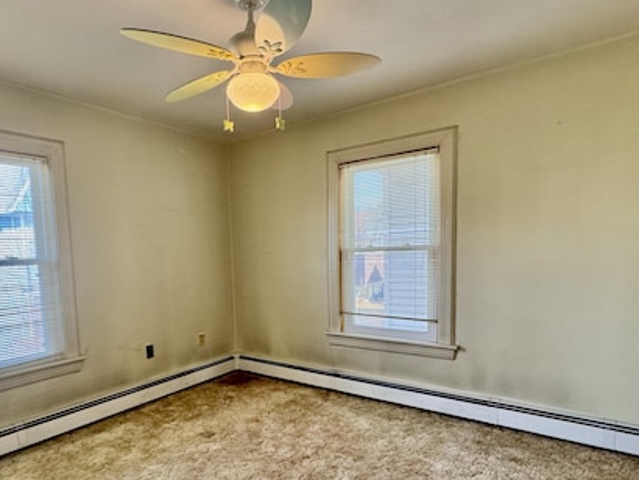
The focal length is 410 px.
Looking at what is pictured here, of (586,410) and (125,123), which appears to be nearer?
(586,410)

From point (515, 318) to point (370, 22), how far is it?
203 cm

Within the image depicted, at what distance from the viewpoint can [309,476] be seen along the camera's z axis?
2.16m

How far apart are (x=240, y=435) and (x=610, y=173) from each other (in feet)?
9.02

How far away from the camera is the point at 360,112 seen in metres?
3.48

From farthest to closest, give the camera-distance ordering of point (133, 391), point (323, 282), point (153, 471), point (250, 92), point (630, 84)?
point (323, 282)
point (133, 391)
point (630, 84)
point (153, 471)
point (250, 92)

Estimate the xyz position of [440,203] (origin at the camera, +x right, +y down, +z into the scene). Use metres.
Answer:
(0.84, -0.24, 3.15)

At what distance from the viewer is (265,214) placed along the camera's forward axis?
399 centimetres

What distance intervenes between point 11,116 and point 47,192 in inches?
20.0

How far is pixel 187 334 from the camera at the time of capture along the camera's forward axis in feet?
12.1

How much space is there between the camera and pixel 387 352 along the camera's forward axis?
133 inches

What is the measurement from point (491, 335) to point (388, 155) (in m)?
1.52

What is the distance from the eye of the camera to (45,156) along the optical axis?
2.72 m

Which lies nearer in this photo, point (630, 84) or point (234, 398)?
point (630, 84)

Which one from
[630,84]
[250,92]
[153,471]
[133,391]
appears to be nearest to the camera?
[250,92]

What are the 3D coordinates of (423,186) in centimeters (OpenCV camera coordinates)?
(74, -37, 325)

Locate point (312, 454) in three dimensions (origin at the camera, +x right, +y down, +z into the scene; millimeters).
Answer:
(-47, 1315, 2403)

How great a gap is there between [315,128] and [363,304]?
156cm

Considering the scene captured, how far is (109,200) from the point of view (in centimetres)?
311

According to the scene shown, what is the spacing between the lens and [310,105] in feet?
11.0

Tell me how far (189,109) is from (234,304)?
1942 mm

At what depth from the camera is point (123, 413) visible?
2950mm

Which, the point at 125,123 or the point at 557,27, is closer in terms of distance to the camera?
the point at 557,27
